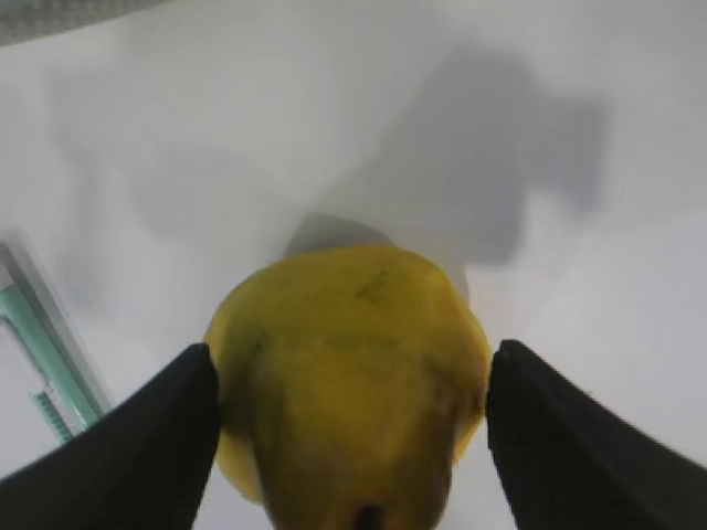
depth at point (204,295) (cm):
17.5
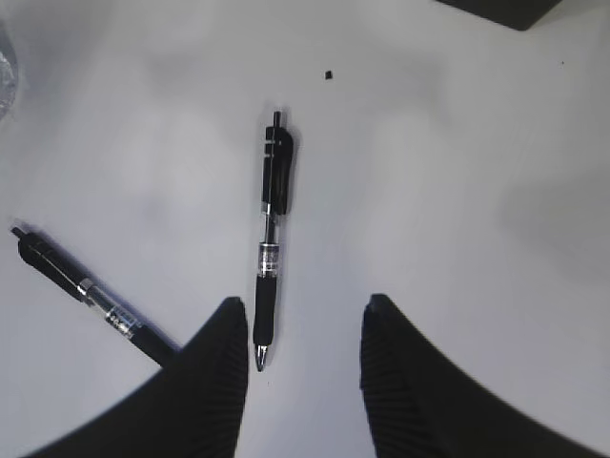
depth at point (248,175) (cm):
27.2
